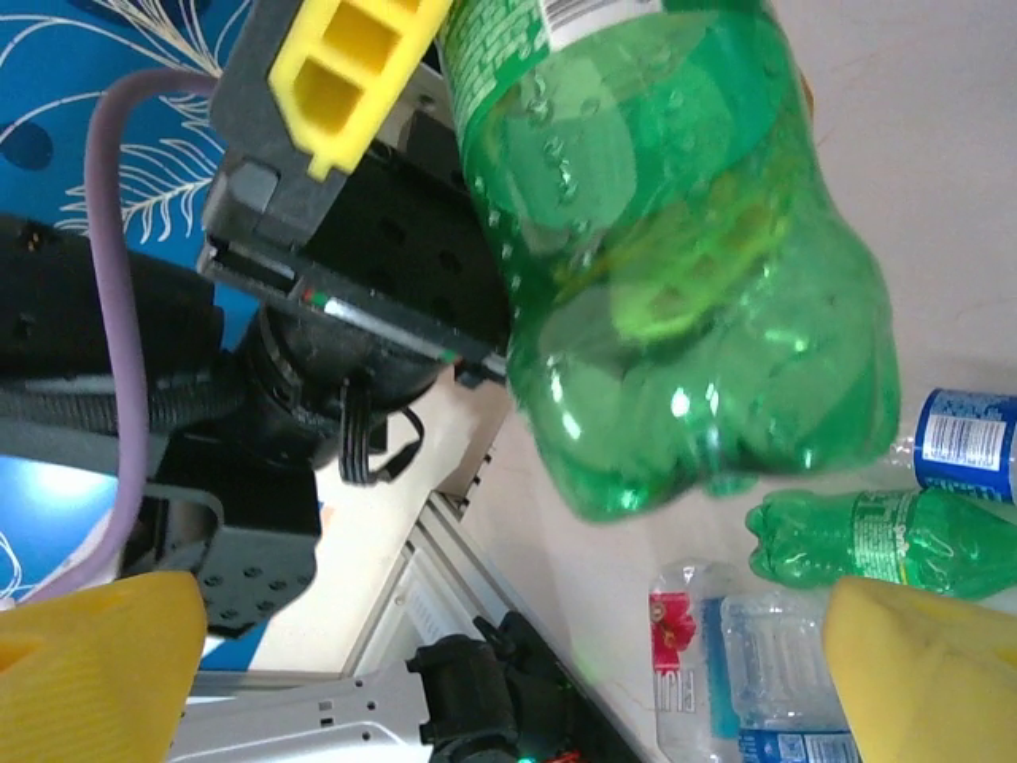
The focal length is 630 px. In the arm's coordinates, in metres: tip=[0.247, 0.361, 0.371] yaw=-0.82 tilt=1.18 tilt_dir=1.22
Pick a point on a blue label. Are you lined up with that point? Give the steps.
Blue label: at (965, 428)
Going straight down, the gripper lands: right of the image
Gap right in the image ≈ 0.013 m (measured in the arm's xy plane; from this camera angle, the point appears left of the landing spot)
Gap up in the image ≈ 0.116 m
Image right, in the arm's axes = (cos(yaw), sin(yaw)) = (cos(-0.82), sin(-0.82)) = (0.682, -0.731)
Image up, in the arm's axes = (-sin(yaw), cos(yaw)) = (0.731, 0.682)
Move = gap right · image right + gap up · image up = 0.013 · (0.682, -0.731) + 0.116 · (0.731, 0.682) = (0.094, 0.070) m
Goal = tip + move = (0.247, 0.361) + (0.094, 0.070) = (0.341, 0.431) m
Length of the move = √(0.094² + 0.070²) = 0.117 m
Lined up (within 0.02 m)? 0.117 ≥ 0.02, so no
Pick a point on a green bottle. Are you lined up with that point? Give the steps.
Green bottle: at (704, 340)
Going straight down, the gripper lands: right of the image
Gap right in the image ≈ 0.036 m (measured in the arm's xy plane; from this camera angle, the point appears left of the landing spot)
Gap up in the image ≈ 0.032 m
Image right, in the arm's axes = (cos(yaw), sin(yaw)) = (cos(-0.82), sin(-0.82)) = (0.682, -0.731)
Image up, in the arm's axes = (-sin(yaw), cos(yaw)) = (0.731, 0.682)
Move = gap right · image right + gap up · image up = 0.036 · (0.682, -0.731) + 0.032 · (0.731, 0.682) = (0.048, -0.004) m
Goal = tip + move = (0.247, 0.361) + (0.048, -0.004) = (0.295, 0.357) m
Length of the move = √(0.048² + (-0.004)²) = 0.048 m
Lined up (within 0.02 m)? 0.048 ≥ 0.02, so no
